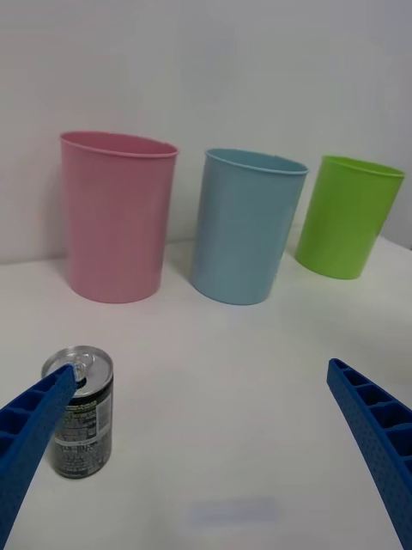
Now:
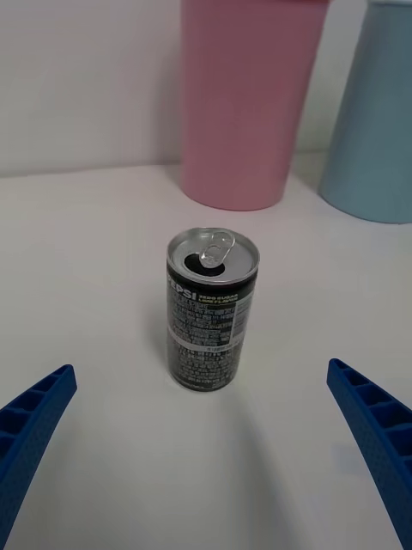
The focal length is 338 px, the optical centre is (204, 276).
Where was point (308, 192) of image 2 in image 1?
[181, 279]
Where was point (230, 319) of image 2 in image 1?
[93, 418]
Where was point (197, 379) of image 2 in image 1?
[74, 469]
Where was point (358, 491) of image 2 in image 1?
[199, 536]
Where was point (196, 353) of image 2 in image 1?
[70, 448]
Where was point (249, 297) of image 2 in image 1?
[107, 399]
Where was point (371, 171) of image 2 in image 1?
[223, 267]
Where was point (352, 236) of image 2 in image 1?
[213, 319]
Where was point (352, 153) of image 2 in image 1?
[208, 253]
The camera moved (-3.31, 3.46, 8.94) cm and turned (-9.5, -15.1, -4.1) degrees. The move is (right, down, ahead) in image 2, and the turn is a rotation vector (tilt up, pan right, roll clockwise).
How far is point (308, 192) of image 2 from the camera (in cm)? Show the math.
Match in image 1: (181, 279)
Lens distortion: small
Without the rotation = (181, 279) rotated by (9.5, 15.1, 4.1) degrees = (273, 223)
Disparity in x = 273 - 308 = -35 px
Pixels from centre = 273 - 204 = 69 px
Depth = (focal length * move right - pixels from centre * move ahead) / disparity = (338 * (-3.31) - 69 * 8.94) / (-35) = (-1118.78 - 616.86) / (-35) = -1735.64 / (-35) = 49.6 cm
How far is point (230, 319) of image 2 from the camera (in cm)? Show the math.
Match in image 1: (93, 418)
Lens distortion: small
Without the rotation = (93, 418) rotated by (9.5, 15.1, 4.1) degrees = (182, 346)
Disparity in x = 182 - 230 = -48 px
Pixels from centre = 182 - 204 = -22 px
Depth = (focal length * move right - pixels from centre * move ahead) / disparity = (338 * (-3.31) - (-22) * 8.94) / (-48) = (-1118.78 - (-196.68)) / (-48) = -922.1 / (-48) = 19.2 cm
